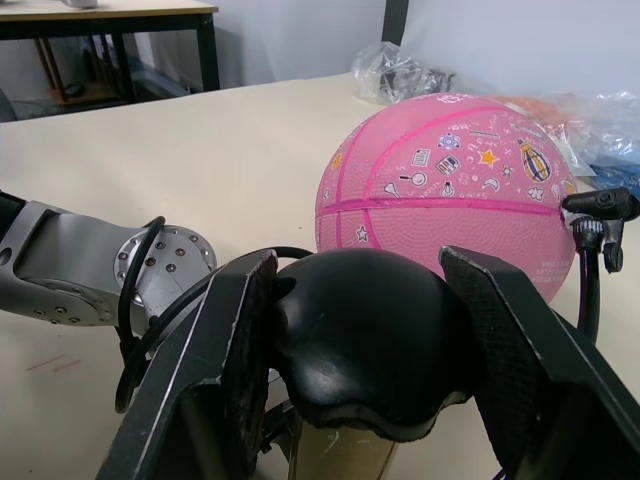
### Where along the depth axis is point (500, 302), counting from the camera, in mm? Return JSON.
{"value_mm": 68}

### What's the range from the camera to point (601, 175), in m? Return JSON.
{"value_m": 0.509}

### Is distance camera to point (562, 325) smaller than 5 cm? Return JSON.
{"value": false}

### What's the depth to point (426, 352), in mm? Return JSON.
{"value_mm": 71}

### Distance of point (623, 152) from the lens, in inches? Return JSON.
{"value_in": 19.7}

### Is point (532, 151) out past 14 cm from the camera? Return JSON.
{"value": true}

